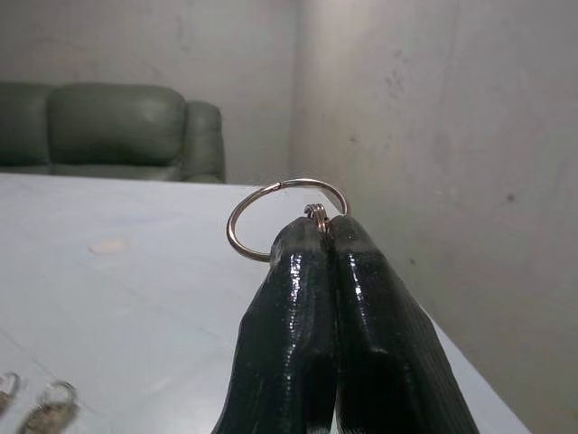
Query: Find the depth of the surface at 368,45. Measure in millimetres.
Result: About 915 mm from the camera.
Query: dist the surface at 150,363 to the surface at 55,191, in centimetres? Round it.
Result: The distance is about 70 cm.
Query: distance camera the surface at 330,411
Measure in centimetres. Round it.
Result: Roughly 6 cm from the viewpoint.
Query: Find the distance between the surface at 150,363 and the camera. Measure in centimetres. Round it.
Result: I'd say 30 cm.
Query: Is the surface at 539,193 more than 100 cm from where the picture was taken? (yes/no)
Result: no
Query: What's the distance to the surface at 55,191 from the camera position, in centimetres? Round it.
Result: Depth: 85 cm.
